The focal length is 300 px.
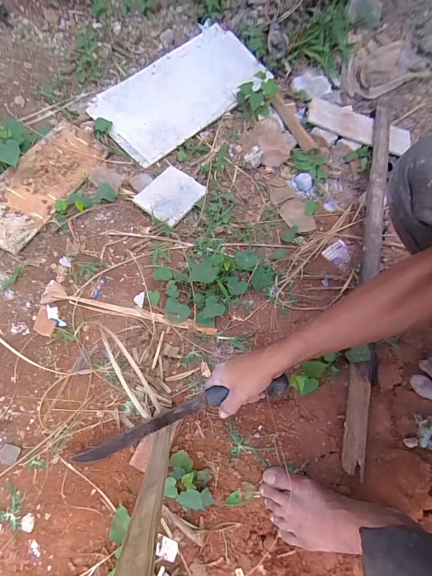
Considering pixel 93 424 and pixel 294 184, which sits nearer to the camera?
pixel 93 424

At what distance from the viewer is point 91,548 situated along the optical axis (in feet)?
1.395

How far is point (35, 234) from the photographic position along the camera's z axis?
62.2 centimetres

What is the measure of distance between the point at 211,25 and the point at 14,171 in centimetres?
80.4

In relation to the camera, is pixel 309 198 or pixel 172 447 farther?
pixel 309 198

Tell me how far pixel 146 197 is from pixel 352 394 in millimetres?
610

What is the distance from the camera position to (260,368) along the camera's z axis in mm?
446

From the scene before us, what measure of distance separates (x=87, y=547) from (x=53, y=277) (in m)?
0.494

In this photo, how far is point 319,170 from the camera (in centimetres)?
94.4

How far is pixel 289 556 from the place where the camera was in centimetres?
46.2

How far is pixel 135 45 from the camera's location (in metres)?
0.933

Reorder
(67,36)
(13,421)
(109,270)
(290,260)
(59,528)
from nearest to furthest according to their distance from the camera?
(59,528)
(13,421)
(109,270)
(290,260)
(67,36)

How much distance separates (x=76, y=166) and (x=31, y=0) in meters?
0.526

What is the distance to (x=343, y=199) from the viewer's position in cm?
91.6

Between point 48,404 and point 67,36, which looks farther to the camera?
point 67,36

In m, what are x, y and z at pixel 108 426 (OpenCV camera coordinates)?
(-0.200, 0.258, 0.513)

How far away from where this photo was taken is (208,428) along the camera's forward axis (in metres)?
0.547

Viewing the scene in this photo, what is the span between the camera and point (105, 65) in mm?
874

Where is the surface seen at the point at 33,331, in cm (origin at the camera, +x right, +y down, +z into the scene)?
(-36.0, 8.8, 55.2)

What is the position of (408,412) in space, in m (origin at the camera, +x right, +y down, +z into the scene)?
(0.372, 0.253, 0.621)

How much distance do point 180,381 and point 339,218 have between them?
60.4cm

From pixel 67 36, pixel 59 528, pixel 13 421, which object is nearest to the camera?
pixel 59 528

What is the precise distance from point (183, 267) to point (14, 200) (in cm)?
38.6
